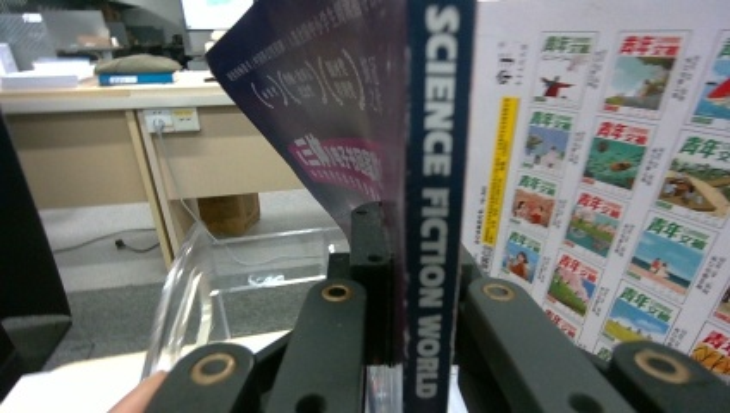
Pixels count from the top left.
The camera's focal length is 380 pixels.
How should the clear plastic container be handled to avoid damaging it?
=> Grip gently and avoid scratching it.
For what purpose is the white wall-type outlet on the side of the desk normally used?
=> Supplying electrical power to devices.
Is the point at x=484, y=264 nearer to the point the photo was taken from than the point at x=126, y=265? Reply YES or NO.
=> YES
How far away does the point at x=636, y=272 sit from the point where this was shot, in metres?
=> roughly 0.172 m
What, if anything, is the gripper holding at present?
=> The gripper is holding a dark-coloured magazine by its spine.
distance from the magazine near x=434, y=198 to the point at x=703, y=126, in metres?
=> roughly 0.155 m
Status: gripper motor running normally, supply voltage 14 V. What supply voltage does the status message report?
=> The status message reports a supply voltage of 14 V.
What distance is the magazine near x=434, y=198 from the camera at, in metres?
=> roughly 0.052 m
